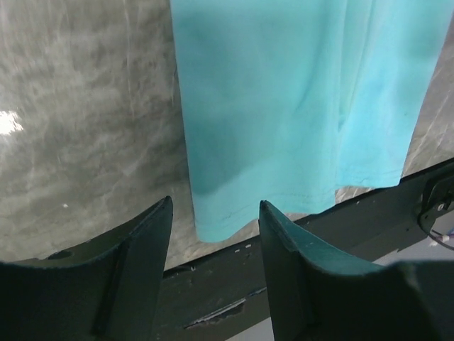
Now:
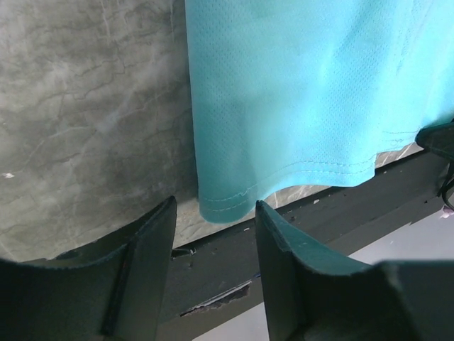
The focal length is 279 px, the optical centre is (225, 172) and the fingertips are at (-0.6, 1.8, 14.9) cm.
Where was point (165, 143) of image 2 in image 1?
[169, 183]
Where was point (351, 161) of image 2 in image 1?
[313, 193]
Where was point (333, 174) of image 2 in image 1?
[301, 203]
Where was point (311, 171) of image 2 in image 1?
[284, 201]
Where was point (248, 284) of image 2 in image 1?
[243, 302]
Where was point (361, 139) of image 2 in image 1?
[317, 176]
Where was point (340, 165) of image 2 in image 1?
[305, 197]
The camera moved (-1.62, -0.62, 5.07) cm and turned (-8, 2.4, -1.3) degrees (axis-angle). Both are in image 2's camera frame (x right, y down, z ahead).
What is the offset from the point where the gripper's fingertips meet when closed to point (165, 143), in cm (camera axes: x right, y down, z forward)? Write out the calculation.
Match in image 1: (169, 183)
Lens distortion: small
With the camera's turn undone = (169, 183) rotated by (8, -2.4, 1.3) degrees = (157, 142)
Parallax in x = 157 − 165 = -8 px, too small to triangulate
Estimated depth ≈ 13.0 cm
Right of the camera = (x − centre x) × depth ÷ focal length = (165 − 225) × 13.0 ÷ 279 = -2.8 cm
Down from the camera = (y − centre y) × depth ÷ focal length = (143 − 172) × 13.0 ÷ 279 = -1.4 cm
Offset = (right, down, depth) − fingertips = (-2.8, -1.4, 13.0) − (-0.6, 1.8, 14.9) = (-2.2, -3.2, -1.9) cm
Between the fingers? no
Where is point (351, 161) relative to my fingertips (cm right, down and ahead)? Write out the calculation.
Match in image 1: (313, 193)
Lens distortion: small
With the camera's turn undone = (313, 193) rotated by (8, -2.4, 1.3) degrees = (300, 156)
Parallax in x = 300 − 351 = -51 px
Pixels from centre = 300 − 225 = 75 px
Depth = (focal length × move right − pixels from centre × move ahead) ÷ parallax = (279 × (-1.62) − 75 × 5.07) ÷ (-51) = (-451.98 − 380.25) ÷ (-51) = -832.23 ÷ (-51) = 16.3 cm
Right of the camera = (x − centre x) × depth ÷ focal length = (351 − 225) × 16.3 ÷ 279 = 7.4 cm
Down from the camera = (y − centre y) × depth ÷ focal length = (161 − 172) × 16.3 ÷ 279 = -0.6 cm
Offset = (right, down, depth) − fingertips = (7.4, -0.6, 16.3) − (-0.6, 1.8, 14.9) = (8.0, -2.4, 1.4) cm
Between the fingers? no
